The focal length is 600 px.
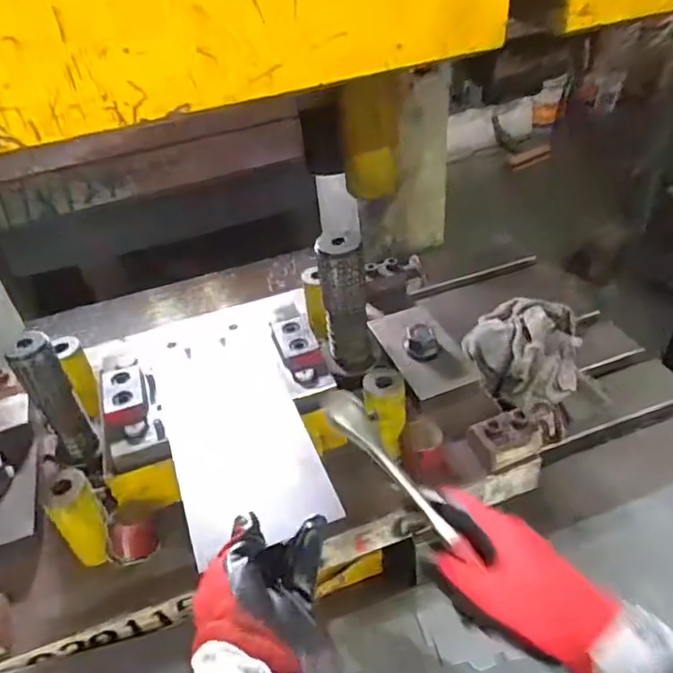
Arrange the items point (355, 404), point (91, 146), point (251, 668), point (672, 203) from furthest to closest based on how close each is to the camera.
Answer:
1. point (672, 203)
2. point (355, 404)
3. point (91, 146)
4. point (251, 668)

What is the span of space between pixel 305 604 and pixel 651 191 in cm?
262.6

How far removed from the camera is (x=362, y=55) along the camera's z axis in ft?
0.60

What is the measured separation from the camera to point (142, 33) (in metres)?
0.16

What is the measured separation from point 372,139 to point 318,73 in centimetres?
22.8

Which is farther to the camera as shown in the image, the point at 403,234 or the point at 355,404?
the point at 403,234

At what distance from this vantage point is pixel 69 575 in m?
0.56

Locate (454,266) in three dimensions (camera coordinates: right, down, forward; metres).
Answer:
(0.230, -0.137, 1.171)

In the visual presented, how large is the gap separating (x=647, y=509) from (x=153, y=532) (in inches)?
20.49

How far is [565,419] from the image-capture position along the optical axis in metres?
0.82

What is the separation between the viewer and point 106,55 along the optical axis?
0.16 meters

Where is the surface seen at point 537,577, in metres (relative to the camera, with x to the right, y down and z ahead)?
(0.125, 0.150, 0.372)

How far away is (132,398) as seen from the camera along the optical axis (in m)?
0.59

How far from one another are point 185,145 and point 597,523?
561mm

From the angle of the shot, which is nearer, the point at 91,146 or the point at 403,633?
the point at 91,146

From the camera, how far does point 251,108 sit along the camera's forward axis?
411mm

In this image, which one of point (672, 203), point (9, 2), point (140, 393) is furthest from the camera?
point (672, 203)

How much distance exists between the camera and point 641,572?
62.1 cm

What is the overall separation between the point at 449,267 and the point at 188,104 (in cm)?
103.2

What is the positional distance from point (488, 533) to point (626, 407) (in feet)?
1.85

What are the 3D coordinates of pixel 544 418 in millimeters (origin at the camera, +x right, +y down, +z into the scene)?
(211, 83, 607)

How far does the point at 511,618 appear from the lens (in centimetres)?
36.4

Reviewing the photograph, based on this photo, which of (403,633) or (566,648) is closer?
(566,648)
